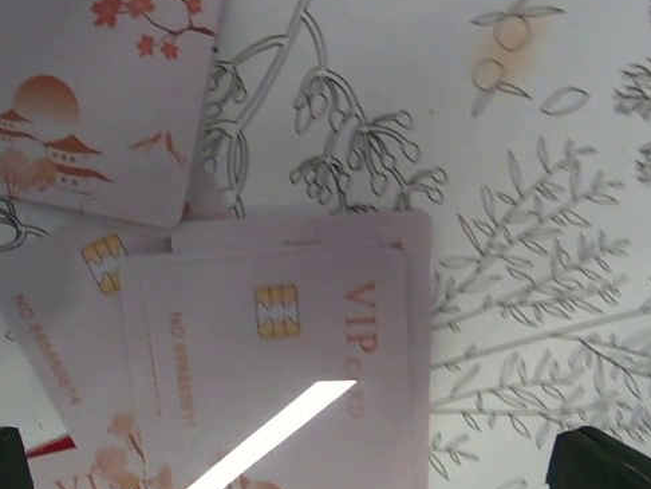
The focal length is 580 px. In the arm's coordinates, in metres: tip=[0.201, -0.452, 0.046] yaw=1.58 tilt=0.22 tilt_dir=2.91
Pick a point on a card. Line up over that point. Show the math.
Card: at (47, 26)
Where the gripper would land: (283, 368)
Gap right in the image ≈ -0.044 m
Gap up in the image ≈ 0.072 m
Image right, in the arm's axes = (cos(yaw), sin(yaw)) = (cos(1.58), sin(1.58)) = (-0.009, 1.000)
Image up, in the arm's axes = (-sin(yaw), cos(yaw)) = (-1.000, -0.009)
Move = gap right × image right + gap up × image up = -0.044 × (-0.009, 1.000) + 0.072 × (-1.000, -0.009) = (-0.072, -0.045) m
New position = tip + move = (0.201, -0.452) + (-0.072, -0.045) = (0.129, -0.497) m
Distance to move = √((-0.072)² + (-0.045)²) = 0.085 m
Already lined up (within 0.02 m)? 0.085 ≥ 0.02, so no
